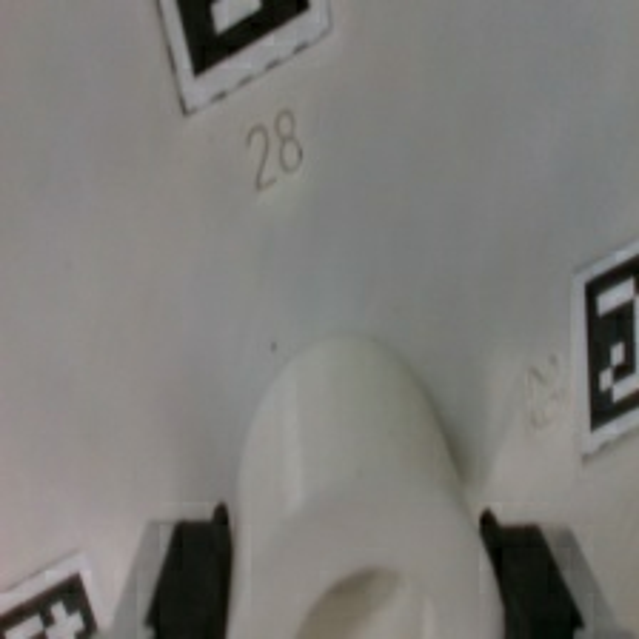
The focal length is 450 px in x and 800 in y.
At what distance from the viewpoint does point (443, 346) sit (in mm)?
91

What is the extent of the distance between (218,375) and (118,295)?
20 mm

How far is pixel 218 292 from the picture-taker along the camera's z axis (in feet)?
0.275

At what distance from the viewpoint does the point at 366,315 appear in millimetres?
88

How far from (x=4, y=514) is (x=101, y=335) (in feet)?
0.100

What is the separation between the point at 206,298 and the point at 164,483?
25 mm

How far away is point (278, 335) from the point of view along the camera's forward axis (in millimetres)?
87

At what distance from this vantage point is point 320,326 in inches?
3.44

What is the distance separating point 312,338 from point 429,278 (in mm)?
24

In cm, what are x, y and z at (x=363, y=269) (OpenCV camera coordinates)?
(0.8, -0.5, 8.6)

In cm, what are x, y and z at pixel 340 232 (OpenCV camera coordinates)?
(0.3, -0.9, 8.4)

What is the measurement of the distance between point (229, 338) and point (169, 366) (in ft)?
0.039

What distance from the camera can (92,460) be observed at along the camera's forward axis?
0.290 feet

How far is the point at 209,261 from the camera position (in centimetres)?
8.2

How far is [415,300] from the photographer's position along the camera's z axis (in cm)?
8.8

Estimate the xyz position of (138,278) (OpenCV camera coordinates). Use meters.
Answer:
(-0.034, -0.004, 0.082)

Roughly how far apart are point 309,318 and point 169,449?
0.104 ft

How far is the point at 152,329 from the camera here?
8.4 cm
